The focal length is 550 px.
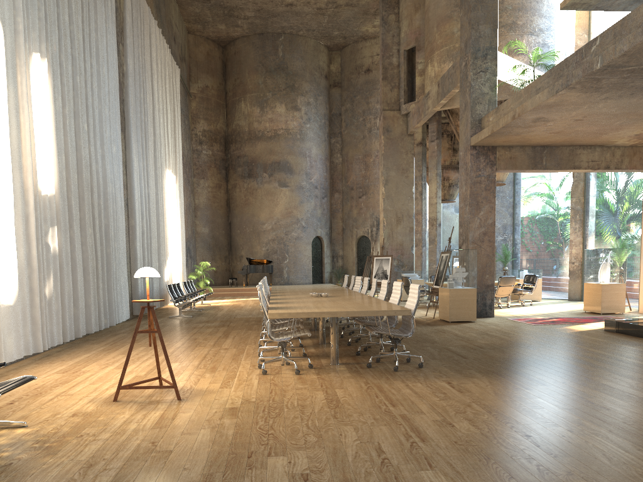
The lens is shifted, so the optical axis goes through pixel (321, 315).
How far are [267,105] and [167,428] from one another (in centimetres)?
2296

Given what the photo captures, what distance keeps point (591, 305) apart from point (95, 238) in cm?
1123

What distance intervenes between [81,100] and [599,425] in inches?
391

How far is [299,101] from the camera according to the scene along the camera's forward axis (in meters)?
25.1

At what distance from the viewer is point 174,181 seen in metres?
19.3

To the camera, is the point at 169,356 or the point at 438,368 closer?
the point at 438,368

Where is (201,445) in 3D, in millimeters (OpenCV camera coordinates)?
(-862, 935, 3957)

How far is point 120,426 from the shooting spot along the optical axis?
4473 mm

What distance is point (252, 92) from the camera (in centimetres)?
2495

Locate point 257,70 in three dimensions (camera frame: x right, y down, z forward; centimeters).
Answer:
(-289, -1101, 2478)

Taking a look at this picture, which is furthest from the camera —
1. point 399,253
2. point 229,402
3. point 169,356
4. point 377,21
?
point 377,21

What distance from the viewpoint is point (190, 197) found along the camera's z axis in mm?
24021

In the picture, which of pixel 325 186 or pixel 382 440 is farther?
pixel 325 186

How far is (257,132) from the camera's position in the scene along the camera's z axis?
25040 millimetres

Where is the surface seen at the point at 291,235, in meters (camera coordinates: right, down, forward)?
(-1.40, -3.69, 25.45)

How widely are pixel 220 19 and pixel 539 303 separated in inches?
686

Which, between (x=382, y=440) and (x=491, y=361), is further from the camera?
(x=491, y=361)

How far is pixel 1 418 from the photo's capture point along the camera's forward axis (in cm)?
476

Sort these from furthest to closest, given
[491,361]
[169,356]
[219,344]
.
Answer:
[219,344] → [169,356] → [491,361]

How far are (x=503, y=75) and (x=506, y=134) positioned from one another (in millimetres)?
3286

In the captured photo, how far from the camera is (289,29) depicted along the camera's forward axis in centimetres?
2418

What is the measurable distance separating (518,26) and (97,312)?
13.0 meters

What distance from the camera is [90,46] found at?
10562mm
